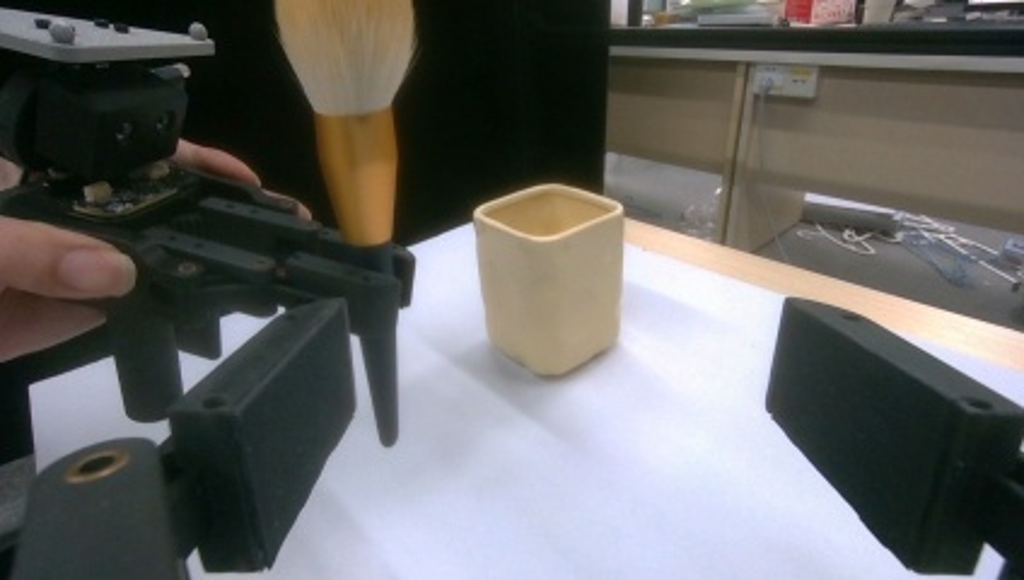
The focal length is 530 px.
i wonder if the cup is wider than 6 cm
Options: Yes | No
Yes
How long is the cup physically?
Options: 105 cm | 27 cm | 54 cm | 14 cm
14 cm
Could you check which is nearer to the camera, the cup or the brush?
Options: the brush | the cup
the brush
